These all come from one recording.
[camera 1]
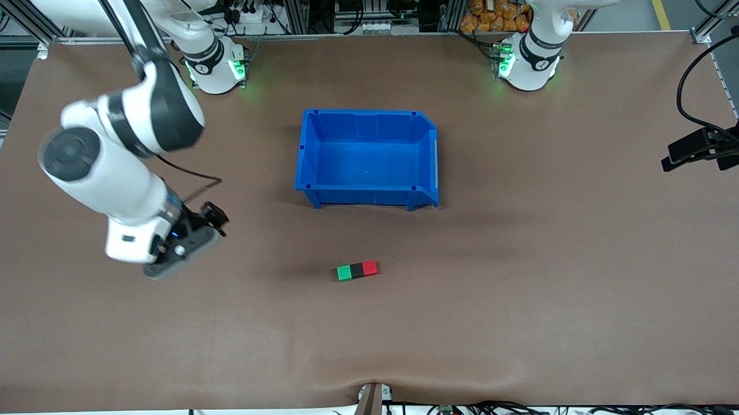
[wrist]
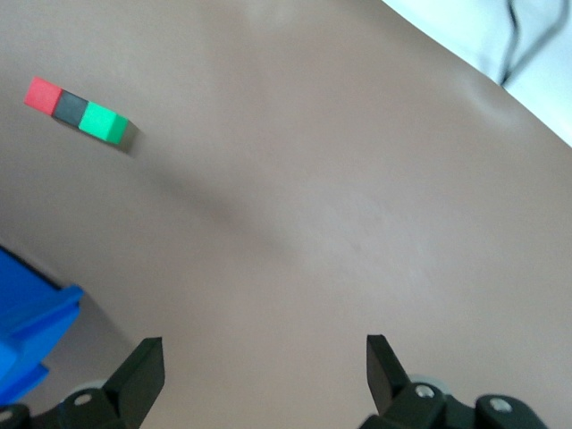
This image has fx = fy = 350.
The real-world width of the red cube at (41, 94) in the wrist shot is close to 3.6 cm.
